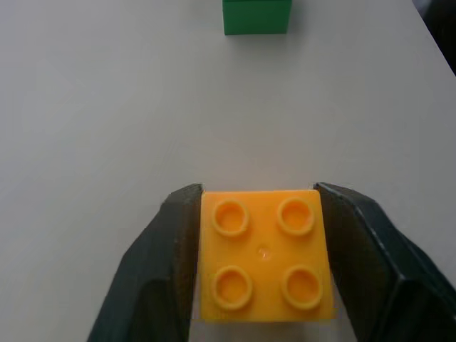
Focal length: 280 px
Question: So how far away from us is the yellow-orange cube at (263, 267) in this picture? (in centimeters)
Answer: The depth of the yellow-orange cube at (263, 267) is 7.6 cm.

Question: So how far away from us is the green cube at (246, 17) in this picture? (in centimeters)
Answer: The depth of the green cube at (246, 17) is 14.5 cm.

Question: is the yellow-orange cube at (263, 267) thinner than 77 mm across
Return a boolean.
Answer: True

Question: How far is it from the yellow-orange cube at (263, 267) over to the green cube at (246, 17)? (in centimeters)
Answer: Measured point to point, the yellow-orange cube at (263, 267) and the green cube at (246, 17) are 12.7 cm apart.

